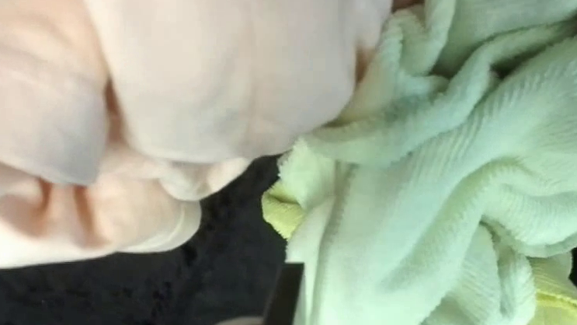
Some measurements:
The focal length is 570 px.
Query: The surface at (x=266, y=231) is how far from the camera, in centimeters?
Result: Around 32.1 centimeters.
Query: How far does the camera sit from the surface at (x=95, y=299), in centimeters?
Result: Around 35.7 centimeters.
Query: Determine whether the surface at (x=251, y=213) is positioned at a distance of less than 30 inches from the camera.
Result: Yes.
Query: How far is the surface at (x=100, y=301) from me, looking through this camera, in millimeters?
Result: Around 358 millimeters.
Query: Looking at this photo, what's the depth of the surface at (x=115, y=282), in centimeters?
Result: Around 35.0 centimeters.
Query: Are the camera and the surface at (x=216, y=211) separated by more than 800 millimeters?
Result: No.
